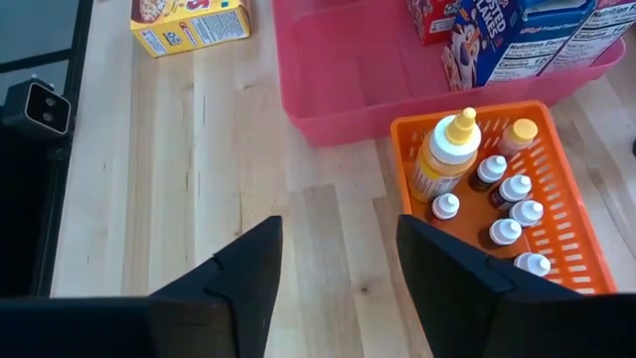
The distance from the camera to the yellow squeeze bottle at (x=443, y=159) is 0.196 meters.
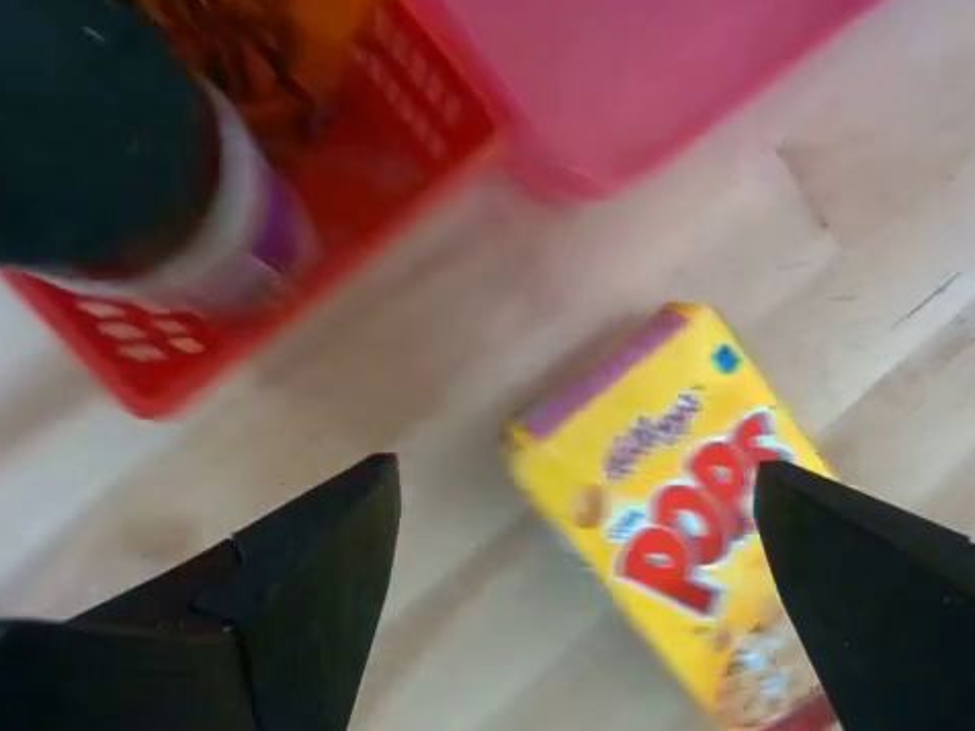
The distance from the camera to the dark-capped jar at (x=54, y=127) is 0.093 meters.
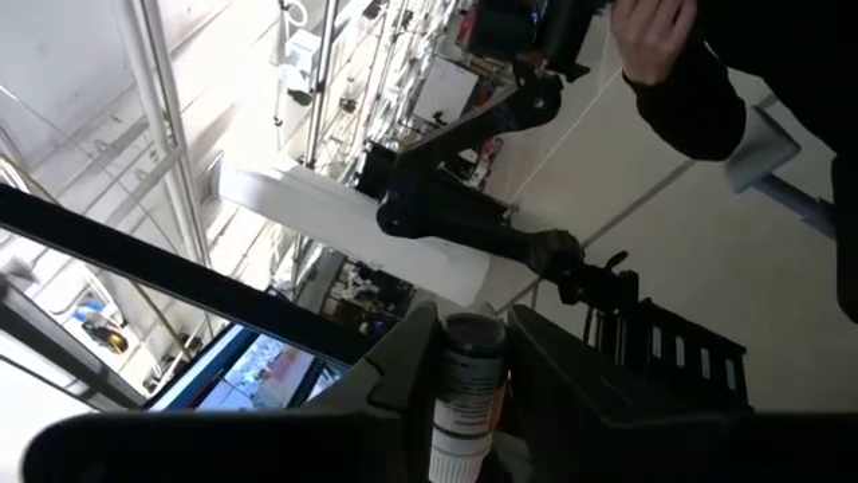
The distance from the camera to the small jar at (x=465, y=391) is 0.097 meters.
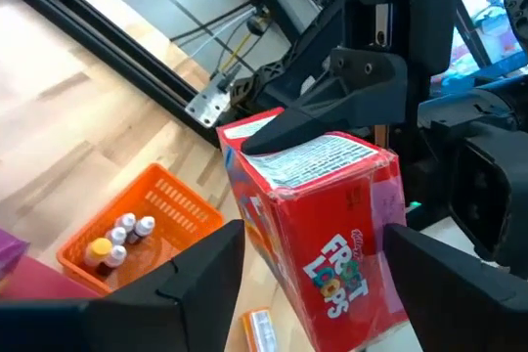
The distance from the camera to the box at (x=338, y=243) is 0.098 meters.
